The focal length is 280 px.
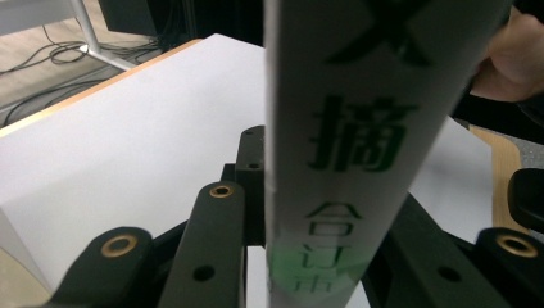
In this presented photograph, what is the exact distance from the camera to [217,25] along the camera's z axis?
1.545m

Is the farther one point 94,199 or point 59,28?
point 59,28

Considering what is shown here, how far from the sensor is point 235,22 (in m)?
1.489

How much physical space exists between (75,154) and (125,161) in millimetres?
58

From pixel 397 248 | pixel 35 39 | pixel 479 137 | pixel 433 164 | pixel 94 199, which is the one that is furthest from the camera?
pixel 35 39

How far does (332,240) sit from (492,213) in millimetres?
328

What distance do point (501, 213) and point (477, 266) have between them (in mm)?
313

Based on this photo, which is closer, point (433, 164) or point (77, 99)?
point (433, 164)

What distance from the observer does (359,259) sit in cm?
6.6

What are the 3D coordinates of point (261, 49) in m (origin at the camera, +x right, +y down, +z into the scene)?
(-0.020, -0.195, 0.518)

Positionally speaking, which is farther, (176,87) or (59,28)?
(59,28)

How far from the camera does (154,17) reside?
165.3 centimetres

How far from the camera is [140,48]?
6.324 ft

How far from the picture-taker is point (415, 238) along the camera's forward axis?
0.204 ft

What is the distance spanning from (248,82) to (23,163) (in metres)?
0.290

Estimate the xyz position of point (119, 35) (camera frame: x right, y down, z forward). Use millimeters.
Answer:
(-1124, -879, 2047)

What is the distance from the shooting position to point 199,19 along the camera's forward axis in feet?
4.908

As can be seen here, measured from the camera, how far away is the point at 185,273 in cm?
5.1

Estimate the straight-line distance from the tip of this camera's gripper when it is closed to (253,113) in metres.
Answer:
0.271

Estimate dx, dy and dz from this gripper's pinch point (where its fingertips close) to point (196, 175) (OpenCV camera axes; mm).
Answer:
(-88, 20, 180)

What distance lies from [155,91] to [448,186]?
15.43 inches

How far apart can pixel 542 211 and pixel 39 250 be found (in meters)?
0.465

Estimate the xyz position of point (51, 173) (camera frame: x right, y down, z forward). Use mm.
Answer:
(-226, 21, 284)

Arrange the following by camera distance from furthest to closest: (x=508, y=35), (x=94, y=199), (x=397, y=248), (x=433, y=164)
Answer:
(x=433, y=164), (x=94, y=199), (x=508, y=35), (x=397, y=248)

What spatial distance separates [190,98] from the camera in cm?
39.3

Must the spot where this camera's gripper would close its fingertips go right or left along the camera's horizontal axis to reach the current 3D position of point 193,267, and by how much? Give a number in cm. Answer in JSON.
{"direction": "left", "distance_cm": 2.5}

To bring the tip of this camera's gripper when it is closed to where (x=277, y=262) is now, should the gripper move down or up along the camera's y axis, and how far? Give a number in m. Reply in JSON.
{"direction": "down", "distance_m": 0.025}
